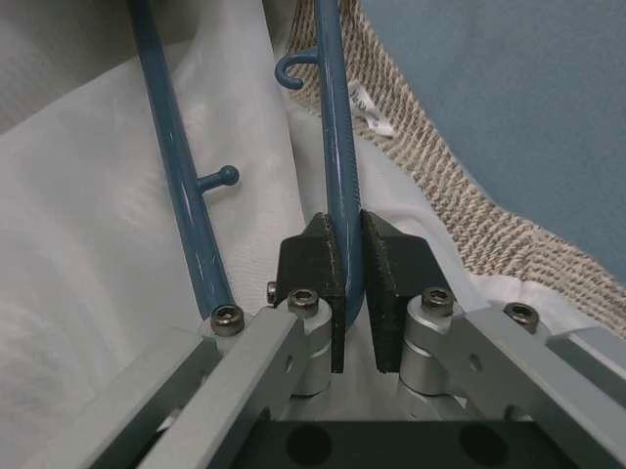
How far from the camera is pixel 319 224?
0.16 m

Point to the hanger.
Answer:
(335,148)
